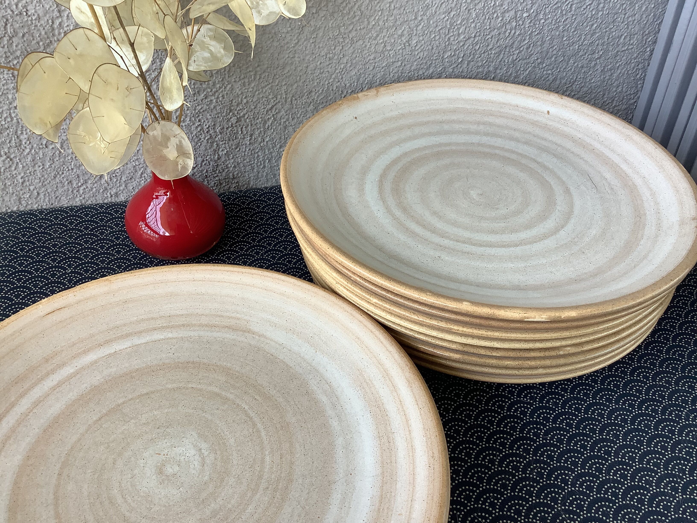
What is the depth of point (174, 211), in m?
0.40
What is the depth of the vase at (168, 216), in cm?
43.1
